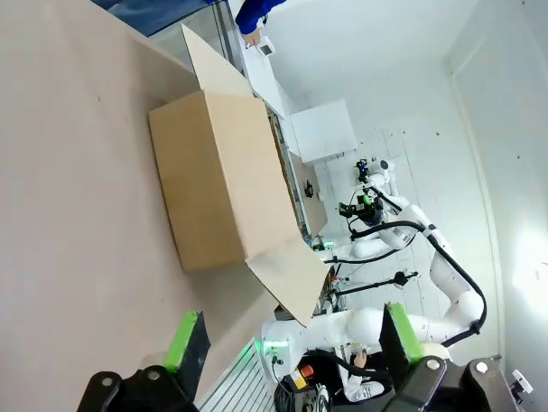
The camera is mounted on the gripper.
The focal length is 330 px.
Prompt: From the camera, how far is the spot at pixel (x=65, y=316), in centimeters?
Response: 24.5

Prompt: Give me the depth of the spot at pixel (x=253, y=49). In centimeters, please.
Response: 135.6

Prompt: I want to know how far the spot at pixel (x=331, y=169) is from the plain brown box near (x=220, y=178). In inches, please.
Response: 121.8

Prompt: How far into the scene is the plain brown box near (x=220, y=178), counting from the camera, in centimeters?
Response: 43.6

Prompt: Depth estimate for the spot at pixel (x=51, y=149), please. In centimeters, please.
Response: 27.6

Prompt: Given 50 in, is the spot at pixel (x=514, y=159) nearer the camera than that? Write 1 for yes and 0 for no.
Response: 0

